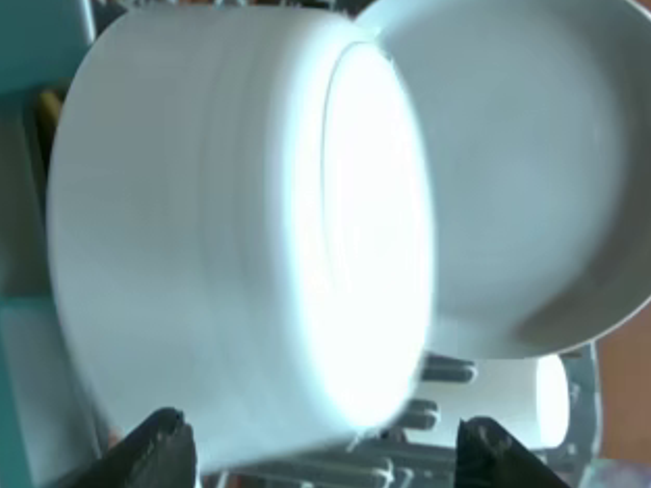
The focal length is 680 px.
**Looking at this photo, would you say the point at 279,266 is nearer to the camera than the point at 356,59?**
yes

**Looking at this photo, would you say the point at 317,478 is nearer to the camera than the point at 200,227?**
no

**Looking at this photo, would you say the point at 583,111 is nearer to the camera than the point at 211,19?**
no

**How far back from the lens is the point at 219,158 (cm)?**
12.3 cm, roughly.

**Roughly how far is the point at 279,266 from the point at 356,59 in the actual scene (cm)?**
~5.4 cm

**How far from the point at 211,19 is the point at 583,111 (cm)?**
approx 27.1 cm

